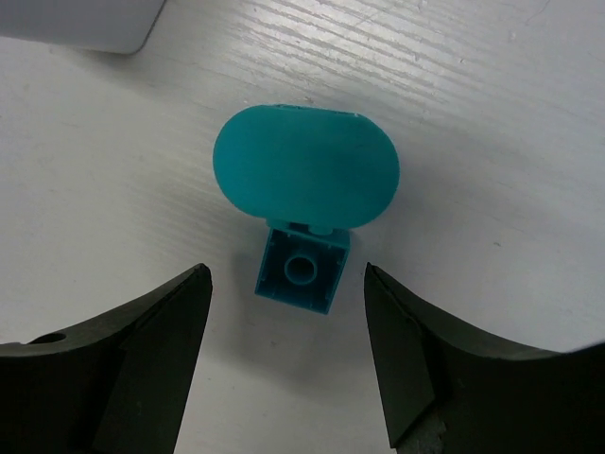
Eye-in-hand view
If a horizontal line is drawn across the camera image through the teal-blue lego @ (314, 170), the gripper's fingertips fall below it.
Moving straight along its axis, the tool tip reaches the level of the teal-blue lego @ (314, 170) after 1.2 centimeters.
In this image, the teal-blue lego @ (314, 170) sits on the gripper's right.
